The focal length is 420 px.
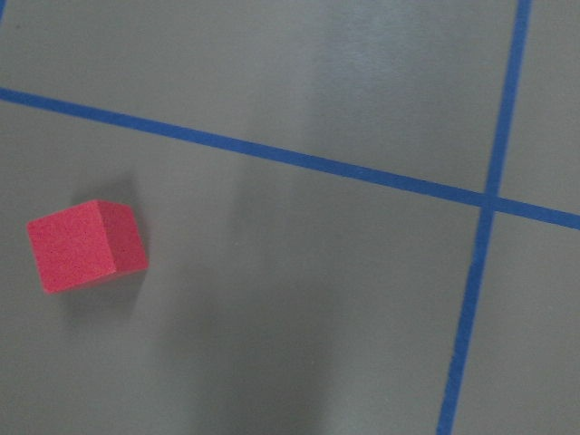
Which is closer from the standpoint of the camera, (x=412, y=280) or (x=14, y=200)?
(x=412, y=280)

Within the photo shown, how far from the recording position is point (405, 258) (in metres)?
0.283

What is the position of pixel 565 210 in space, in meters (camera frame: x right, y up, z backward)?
(0.182, 0.003, -0.276)

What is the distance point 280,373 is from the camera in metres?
0.285

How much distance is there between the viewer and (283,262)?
0.290m

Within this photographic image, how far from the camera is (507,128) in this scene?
28.3 cm

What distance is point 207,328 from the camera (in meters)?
0.292

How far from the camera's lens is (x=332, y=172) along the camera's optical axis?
0.292m

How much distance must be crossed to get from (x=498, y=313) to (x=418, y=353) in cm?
5.9

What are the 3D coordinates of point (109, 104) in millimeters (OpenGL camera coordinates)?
(-135, 83, -311)

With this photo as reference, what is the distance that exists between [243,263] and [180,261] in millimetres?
45

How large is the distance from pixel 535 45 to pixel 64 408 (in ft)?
1.363

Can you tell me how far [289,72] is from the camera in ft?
0.986

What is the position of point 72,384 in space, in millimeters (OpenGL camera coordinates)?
(-155, -120, -297)

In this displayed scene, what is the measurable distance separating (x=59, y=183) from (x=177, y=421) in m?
0.192

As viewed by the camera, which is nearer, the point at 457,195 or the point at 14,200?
the point at 457,195

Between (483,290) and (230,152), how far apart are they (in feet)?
0.645

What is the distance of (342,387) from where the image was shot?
28.0 centimetres

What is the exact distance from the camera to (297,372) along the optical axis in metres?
0.284

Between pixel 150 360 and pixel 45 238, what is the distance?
0.108m

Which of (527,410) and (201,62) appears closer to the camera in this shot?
(527,410)
